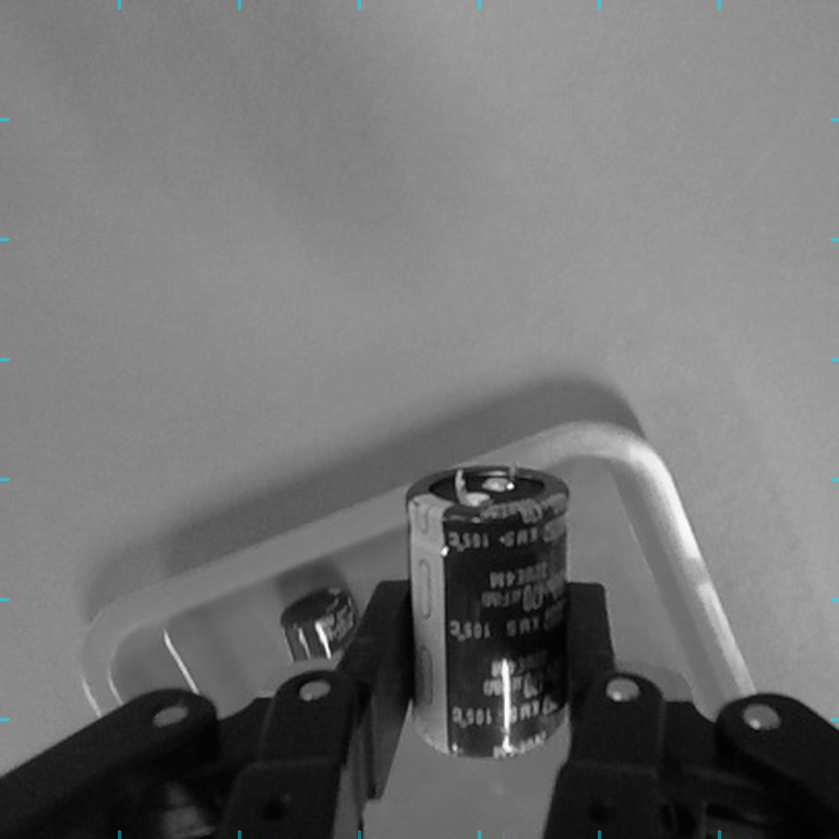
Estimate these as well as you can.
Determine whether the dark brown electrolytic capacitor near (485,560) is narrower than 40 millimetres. yes
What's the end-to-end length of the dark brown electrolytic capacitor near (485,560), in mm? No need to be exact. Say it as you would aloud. fifty-one millimetres
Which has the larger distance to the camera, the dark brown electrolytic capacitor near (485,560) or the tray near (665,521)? the tray
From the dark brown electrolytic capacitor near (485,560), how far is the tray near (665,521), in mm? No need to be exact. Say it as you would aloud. one hundred ninety-five millimetres
